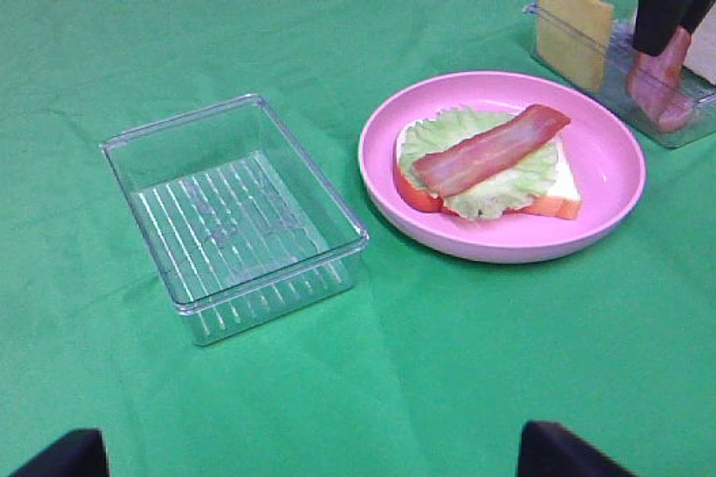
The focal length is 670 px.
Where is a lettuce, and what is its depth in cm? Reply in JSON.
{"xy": [512, 189], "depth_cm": 49.2}
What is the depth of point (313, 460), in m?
0.39
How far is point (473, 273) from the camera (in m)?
0.47
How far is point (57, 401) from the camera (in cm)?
42.1
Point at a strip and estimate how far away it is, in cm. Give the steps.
Position in the image: (450, 170)
Endpoints: (424, 182), (565, 115)
Span in the image = √((565 − 424)² + (182 − 115)²) = 156 px
Physical span ≈ 12.4 cm
Depth = focal length × physical span ÷ span in the image = 670 × 12.4 ÷ 156 = 53.3 cm
